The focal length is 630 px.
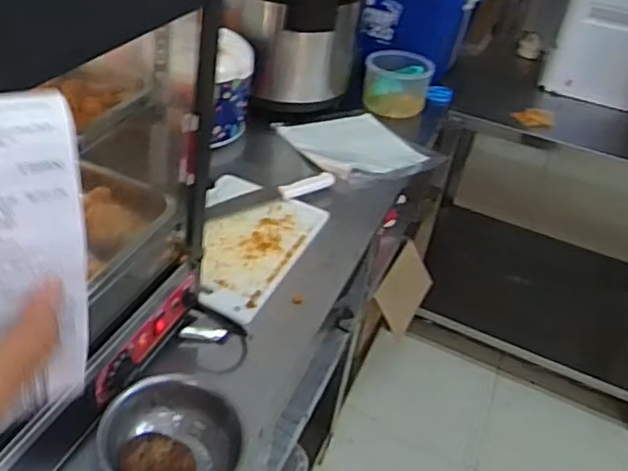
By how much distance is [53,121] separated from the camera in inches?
10.52

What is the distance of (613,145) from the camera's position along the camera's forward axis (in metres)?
1.757

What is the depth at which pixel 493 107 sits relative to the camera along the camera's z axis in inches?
81.49

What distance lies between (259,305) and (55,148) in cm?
77.5

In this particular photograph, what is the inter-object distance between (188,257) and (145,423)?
233mm

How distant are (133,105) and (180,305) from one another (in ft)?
1.066

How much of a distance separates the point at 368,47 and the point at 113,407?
3.840ft

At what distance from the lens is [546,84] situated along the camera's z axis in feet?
5.855

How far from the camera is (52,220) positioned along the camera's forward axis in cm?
27.2

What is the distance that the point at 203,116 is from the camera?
788 millimetres

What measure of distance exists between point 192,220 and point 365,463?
1.034 m

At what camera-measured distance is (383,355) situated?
173.5 cm

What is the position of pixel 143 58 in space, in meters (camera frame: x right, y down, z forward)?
(-0.219, -0.227, 0.759)

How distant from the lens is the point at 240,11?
135.7 cm

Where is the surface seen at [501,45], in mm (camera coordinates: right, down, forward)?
(569, -606, 2025)

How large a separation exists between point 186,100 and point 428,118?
3.167ft

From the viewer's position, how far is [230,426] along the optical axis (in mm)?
812

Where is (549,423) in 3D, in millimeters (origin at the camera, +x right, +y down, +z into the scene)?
(602, 479, 1896)
